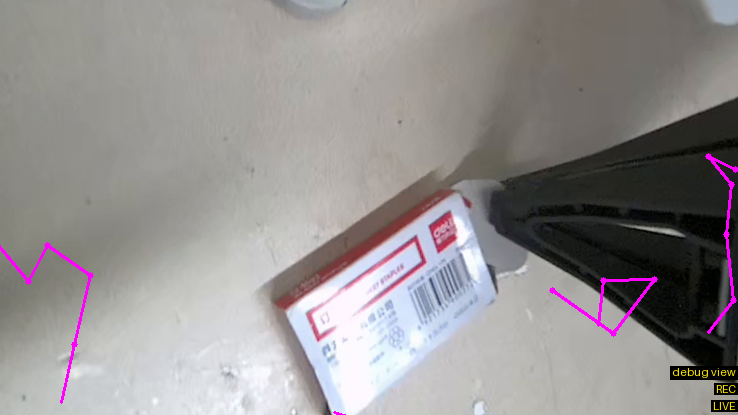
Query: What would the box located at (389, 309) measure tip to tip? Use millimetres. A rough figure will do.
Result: 69
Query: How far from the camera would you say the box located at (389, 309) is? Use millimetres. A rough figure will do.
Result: 191
